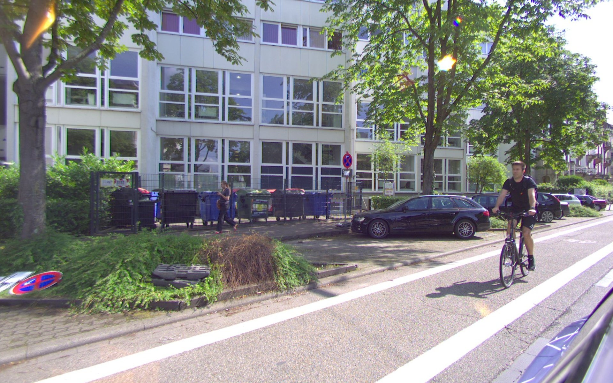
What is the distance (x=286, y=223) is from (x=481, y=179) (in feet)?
75.3

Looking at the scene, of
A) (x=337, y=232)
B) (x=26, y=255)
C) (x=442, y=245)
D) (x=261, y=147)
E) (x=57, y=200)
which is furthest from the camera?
(x=261, y=147)

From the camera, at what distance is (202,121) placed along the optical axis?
17443 mm

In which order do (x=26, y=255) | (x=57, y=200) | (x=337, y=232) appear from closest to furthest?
(x=26, y=255)
(x=57, y=200)
(x=337, y=232)

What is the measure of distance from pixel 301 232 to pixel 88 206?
6743 millimetres

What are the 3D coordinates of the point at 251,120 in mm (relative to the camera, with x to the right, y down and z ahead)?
(-2942, -3711, 18266)

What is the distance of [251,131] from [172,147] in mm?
7219

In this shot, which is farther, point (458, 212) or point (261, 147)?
point (261, 147)

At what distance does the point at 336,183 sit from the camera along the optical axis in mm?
19236

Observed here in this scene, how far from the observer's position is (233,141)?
19769mm

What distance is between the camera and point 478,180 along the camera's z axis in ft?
96.3

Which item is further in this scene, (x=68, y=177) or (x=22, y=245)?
(x=68, y=177)

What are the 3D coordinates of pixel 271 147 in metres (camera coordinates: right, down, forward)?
(-2.19, -2.78, 22.75)

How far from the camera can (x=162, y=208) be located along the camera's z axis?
10.6m

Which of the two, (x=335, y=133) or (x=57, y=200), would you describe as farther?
(x=335, y=133)

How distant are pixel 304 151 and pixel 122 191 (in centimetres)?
1379

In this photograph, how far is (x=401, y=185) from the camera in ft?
79.6

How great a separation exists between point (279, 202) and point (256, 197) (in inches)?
55.3

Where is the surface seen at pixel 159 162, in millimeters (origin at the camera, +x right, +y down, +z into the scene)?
(-7766, -1302, 17203)

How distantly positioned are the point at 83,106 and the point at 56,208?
26.3 ft

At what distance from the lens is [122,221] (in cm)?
1150

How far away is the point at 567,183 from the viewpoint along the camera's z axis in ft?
113

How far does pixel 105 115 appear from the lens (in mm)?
14906
